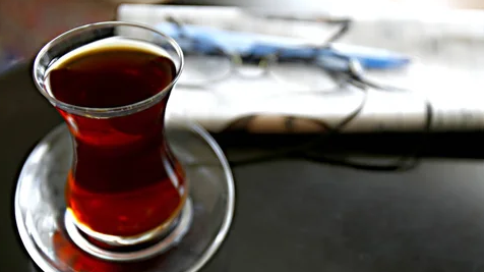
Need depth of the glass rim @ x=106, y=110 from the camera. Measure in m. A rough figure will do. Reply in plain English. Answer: The distance between the lens and the glass rim @ x=106, y=110 is 0.44 m.
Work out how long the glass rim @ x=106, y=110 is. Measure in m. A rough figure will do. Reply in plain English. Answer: The overall length of the glass rim @ x=106, y=110 works out to 0.07 m.
